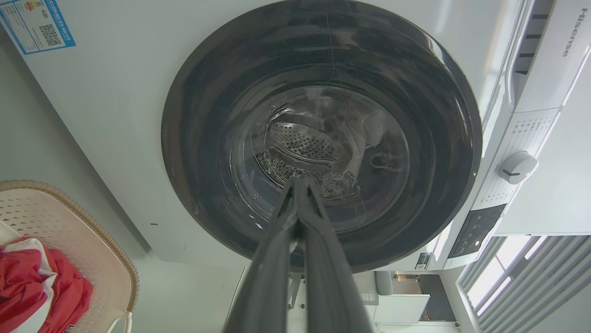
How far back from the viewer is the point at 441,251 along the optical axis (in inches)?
20.34

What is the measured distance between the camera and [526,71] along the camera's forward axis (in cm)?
30.2

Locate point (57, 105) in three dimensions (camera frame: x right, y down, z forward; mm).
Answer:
(-413, -122, 367)

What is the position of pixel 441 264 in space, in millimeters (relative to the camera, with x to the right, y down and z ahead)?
(354, 217, 548)

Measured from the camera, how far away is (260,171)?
43.4cm

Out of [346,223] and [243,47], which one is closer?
[243,47]

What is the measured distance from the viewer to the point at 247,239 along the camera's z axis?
18.34 inches

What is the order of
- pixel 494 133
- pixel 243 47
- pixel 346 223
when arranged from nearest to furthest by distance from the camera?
1. pixel 243 47
2. pixel 494 133
3. pixel 346 223

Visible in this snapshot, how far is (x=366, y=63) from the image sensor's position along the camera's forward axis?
0.28m

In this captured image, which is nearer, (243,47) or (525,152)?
(243,47)

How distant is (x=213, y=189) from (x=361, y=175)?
0.27 m

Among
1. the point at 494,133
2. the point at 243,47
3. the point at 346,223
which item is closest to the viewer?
the point at 243,47

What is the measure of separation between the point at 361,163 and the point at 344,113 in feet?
0.32

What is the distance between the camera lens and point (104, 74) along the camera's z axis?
330 mm

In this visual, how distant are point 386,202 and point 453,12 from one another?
288 mm

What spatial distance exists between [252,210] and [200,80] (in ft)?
0.86

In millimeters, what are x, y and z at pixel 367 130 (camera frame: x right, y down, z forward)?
(110, -73, 354)

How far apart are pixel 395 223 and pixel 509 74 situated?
0.28 m

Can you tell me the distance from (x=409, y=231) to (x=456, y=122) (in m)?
0.21

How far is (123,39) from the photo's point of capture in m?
0.30

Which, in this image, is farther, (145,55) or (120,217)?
(120,217)

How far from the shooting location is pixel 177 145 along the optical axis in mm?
342

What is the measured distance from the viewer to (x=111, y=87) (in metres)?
0.34
